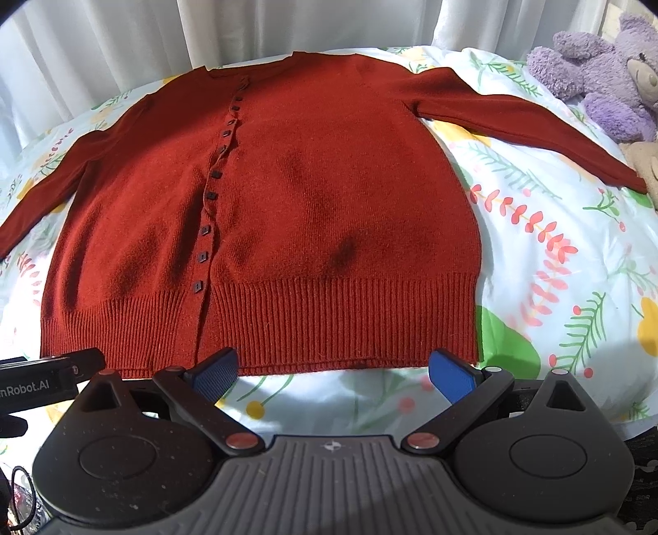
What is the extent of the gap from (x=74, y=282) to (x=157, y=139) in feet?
0.744

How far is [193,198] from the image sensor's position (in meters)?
0.280

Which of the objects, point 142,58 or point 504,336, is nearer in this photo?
point 504,336

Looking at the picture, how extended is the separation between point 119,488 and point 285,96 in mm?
445

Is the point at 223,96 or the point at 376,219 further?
the point at 223,96

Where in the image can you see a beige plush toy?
(645,156)

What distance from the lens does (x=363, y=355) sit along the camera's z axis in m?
0.212

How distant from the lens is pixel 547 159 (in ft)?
0.961

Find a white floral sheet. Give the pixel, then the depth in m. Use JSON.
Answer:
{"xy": [554, 267], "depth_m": 0.240}

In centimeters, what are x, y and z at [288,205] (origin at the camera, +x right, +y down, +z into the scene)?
(-4.2, -6.7, 27.2)

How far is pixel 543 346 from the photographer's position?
210 millimetres

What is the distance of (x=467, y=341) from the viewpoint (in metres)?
0.210

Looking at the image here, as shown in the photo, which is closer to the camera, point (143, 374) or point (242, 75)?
point (143, 374)

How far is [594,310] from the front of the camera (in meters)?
0.215

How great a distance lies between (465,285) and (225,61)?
23.99 inches

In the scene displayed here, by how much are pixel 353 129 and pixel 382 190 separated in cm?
10.2

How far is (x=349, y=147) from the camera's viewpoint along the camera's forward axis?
12.05 inches

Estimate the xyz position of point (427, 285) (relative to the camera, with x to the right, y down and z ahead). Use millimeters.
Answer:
(71, 5, 230)

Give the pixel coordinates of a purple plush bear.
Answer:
[604, 70]

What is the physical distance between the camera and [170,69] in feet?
1.506
